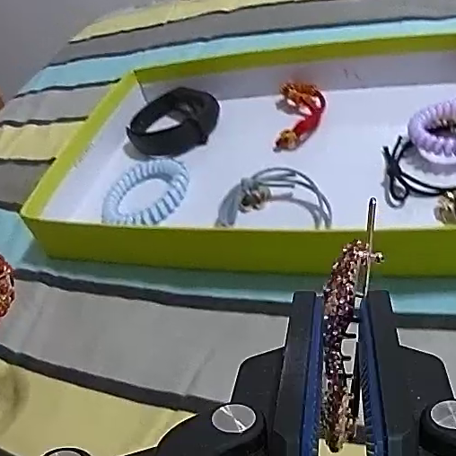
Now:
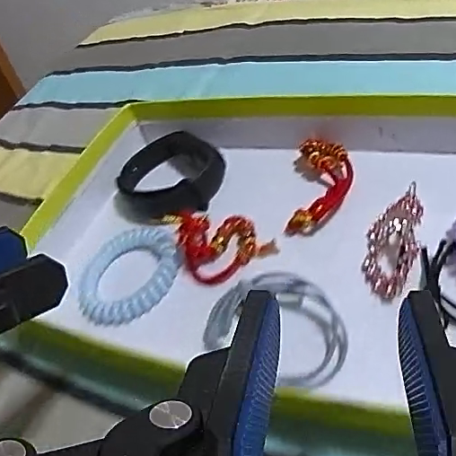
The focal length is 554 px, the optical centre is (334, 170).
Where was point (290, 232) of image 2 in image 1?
[278, 149]
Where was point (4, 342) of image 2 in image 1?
[32, 266]
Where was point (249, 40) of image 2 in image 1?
[228, 22]
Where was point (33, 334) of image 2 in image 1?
[65, 248]
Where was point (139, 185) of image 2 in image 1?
[149, 128]
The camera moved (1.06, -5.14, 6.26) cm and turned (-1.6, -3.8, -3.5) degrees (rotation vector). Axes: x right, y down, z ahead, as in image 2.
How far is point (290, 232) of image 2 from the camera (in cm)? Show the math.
Same point in image 1: (278, 149)
Lens distortion: small
With the camera's turn undone = (278, 149) rotated by (1.6, 3.8, 3.5) degrees = (317, 131)
Shift in y = 131 - 232 = -101 px
Pixels from centre = 131 - 170 = -39 px
Depth = (focal length · move down - pixels from centre · move ahead) / shift = (554 · (-5.14) - (-39) · 6.26) / (-101) = (-2847.56 - (-244.14)) / (-101) = -2603.42 / (-101) = 25.8 cm
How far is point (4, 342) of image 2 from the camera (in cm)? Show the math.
Same point in image 1: (32, 266)
Lens distortion: too large to triangulate
Estimated depth ≈ 23.9 cm
